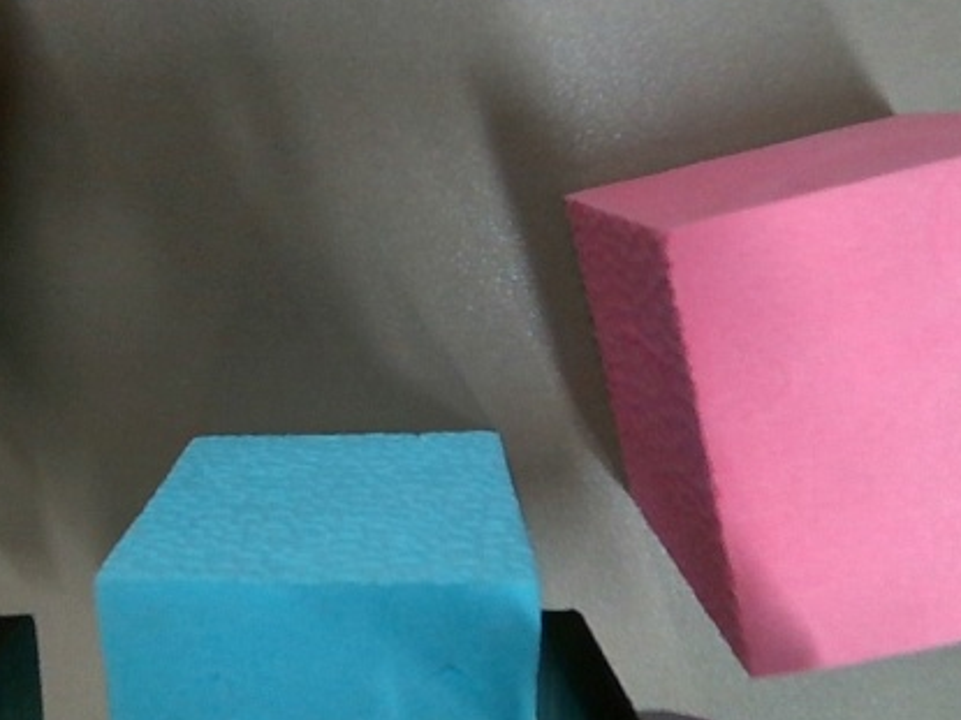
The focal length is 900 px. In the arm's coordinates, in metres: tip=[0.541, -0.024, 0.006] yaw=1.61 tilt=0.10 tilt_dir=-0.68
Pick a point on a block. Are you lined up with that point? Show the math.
Block: pixel (320, 600)
Spot straight below the gripper: (289, 628)
Offset right in the picture ≈ 0.010 m
Offset up in the picture ≈ 0.032 m
Picture right, in the arm's axes = (cos(yaw), sin(yaw)) = (cos(1.61), sin(1.61)) = (-0.039, 0.999)
Picture up, in the arm's axes = (-sin(yaw), cos(yaw)) = (-0.999, -0.039)
Move = offset right · picture right + offset up · picture up = 0.010 · (-0.039, 0.999) + 0.032 · (-0.999, -0.039) = (-0.032, 0.009) m
Goal = tip + move = (0.541, -0.024) + (-0.032, 0.009) = (0.509, -0.015) m
Distance to move = √((-0.032)² + 0.009²) = 0.033 m
Lined up (within 0.02 m)? 0.033 ≥ 0.02, so no
